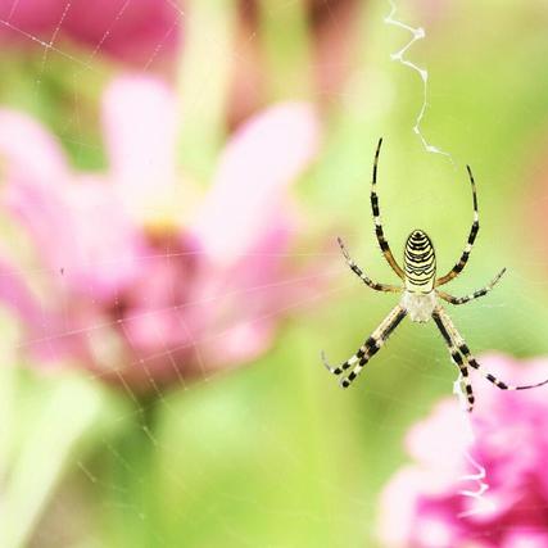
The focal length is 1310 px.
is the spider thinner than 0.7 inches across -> no
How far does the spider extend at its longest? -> 2.1 inches
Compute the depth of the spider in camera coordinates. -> 9.7 inches
